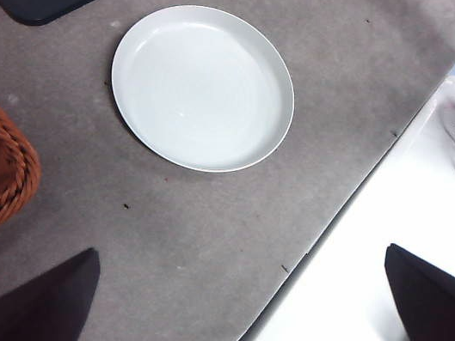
[INFO] the plate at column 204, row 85 offset from fingertips (cm; positive means right and up and forward): [-4.3, 0.4, 30.7]
[INFO] axial distance tip to the wicker basket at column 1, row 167 (cm): 16.6
[INFO] TCP lateral offset to the wicker basket (cm; use signs: + is right): -18.0
